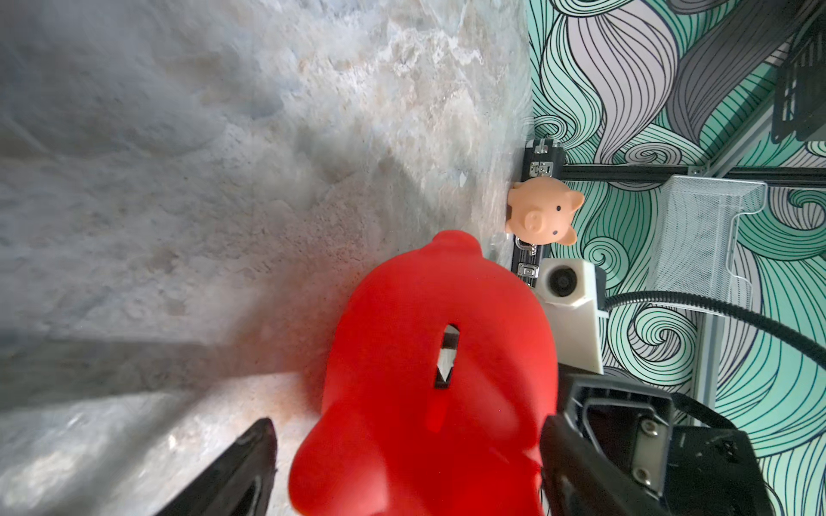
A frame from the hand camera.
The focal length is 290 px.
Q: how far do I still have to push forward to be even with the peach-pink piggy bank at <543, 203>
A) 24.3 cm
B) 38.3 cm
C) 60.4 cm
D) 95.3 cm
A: B)
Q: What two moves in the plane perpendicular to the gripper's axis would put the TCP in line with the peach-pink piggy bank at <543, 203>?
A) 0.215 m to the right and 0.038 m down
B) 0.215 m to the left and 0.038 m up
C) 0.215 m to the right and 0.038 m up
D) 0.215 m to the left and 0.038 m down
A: A)
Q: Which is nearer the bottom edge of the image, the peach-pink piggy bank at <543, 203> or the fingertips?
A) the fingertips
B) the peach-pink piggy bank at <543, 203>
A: A)
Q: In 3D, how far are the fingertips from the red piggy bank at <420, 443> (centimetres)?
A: 0.6 cm
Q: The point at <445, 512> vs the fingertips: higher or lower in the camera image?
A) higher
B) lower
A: B)
